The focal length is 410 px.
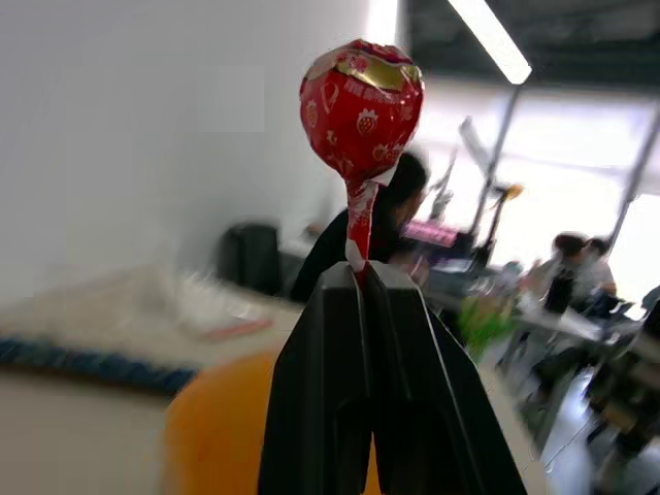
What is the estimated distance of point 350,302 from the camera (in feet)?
0.234

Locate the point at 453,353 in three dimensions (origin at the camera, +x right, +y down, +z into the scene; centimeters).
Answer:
(2.0, 1.7, 6.5)

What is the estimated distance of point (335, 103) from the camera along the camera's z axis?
93 mm

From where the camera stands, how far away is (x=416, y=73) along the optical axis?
0.330ft

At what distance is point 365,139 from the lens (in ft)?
0.305

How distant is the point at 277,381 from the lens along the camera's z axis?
6.5cm

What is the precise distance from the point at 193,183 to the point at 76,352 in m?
0.461

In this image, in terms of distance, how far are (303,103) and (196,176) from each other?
2.617 feet

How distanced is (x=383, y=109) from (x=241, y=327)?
628 millimetres

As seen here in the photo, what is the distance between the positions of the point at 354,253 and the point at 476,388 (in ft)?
0.147

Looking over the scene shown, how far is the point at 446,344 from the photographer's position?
6.7 cm

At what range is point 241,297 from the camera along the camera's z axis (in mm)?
780

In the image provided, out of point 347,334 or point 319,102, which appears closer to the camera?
point 347,334

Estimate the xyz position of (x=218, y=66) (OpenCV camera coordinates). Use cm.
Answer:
(-22.2, -36.3, 80.3)

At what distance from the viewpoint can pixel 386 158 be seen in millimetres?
95

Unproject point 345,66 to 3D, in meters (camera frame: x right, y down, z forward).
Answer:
(0.004, -0.043, 0.095)

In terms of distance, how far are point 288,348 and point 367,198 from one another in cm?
4.4

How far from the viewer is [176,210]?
82.2 cm

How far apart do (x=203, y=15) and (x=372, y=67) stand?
797 millimetres
